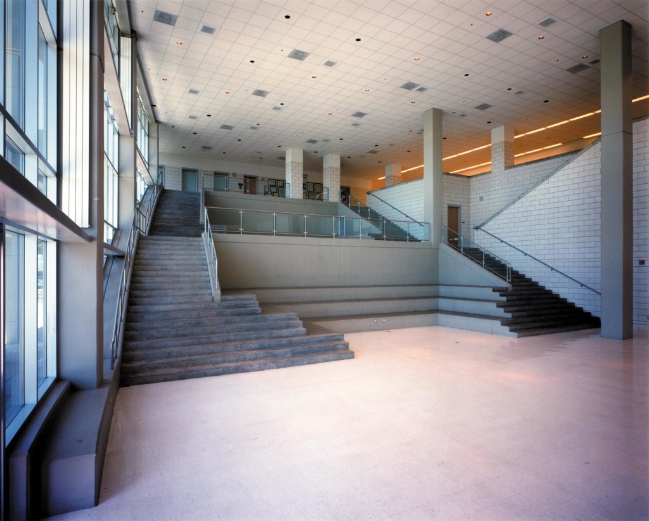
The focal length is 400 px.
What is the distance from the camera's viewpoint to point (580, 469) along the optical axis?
341 centimetres

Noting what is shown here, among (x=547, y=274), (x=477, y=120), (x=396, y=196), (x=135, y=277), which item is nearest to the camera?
(x=135, y=277)

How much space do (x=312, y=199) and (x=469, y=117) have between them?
28.9ft

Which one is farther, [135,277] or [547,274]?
[547,274]

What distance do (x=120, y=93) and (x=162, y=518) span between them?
8994 millimetres

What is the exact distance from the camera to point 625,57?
978 cm

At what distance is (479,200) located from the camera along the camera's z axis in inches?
707

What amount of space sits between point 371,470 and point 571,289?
40.0 feet

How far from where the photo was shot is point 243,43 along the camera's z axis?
11.0 m

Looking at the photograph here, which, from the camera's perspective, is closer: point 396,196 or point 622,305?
point 622,305

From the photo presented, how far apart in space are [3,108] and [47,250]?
1648 mm

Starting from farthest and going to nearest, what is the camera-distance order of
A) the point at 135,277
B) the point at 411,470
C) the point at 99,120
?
the point at 135,277
the point at 99,120
the point at 411,470

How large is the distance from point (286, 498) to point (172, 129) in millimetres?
18933

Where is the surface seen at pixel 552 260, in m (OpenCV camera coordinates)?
(7.74, -0.01, 13.52)

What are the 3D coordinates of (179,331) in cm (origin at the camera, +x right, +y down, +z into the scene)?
(-265, 129, 724)

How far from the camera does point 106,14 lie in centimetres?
811

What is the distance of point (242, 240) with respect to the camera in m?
11.7

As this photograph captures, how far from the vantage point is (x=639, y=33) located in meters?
10.2

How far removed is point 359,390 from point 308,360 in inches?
72.4

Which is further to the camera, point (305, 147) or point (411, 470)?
point (305, 147)

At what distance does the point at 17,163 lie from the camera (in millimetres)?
3697

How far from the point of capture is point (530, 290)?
13008mm

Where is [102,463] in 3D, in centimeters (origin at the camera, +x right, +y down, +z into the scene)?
(-196, 180, 353)
